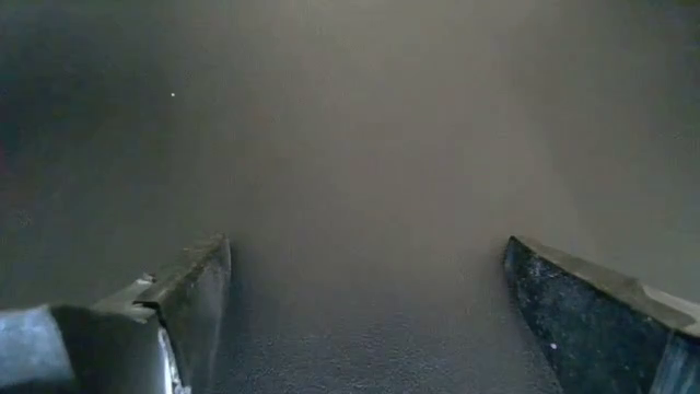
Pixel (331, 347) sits 10 cm from the camera.
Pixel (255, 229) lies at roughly 12 cm from the camera.
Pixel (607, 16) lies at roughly 14 cm from the camera.
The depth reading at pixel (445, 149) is 12 cm.
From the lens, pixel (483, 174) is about 12 cm away.
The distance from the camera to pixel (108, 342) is 5 cm.
